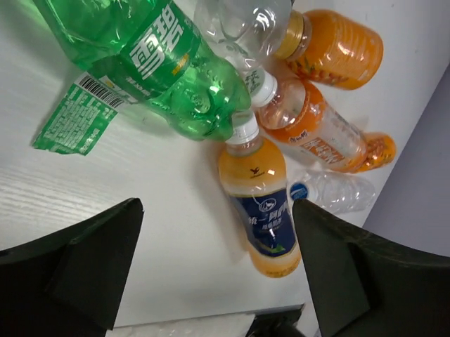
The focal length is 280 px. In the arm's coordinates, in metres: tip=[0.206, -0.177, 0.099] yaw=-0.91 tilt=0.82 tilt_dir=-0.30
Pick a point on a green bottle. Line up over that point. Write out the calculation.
Green bottle: at (162, 63)
Where the gripper would land: (138, 153)
Gap right in the image ~ -0.006 m, after correcting for the viewing angle (in raw pixels, the point is right of the landing spot)
Gap up in the image ~ 0.069 m
Image right, in the arm's axes = (cos(yaw), sin(yaw)) = (cos(-0.91), sin(-0.91)) = (0.614, -0.790)
Image up, in the arm's axes = (-sin(yaw), cos(yaw)) = (0.790, 0.614)
Move = gap right * image right + gap up * image up = -0.006 * (0.614, -0.790) + 0.069 * (0.790, 0.614) = (0.051, 0.047) m
Target = tip + move = (0.206, -0.177) + (0.051, 0.047) = (0.257, -0.130) m
Length of the move = sqrt(0.051**2 + 0.047**2) = 0.069 m
Already lined up (within 0.02 m)? 0.069 >= 0.02, so no
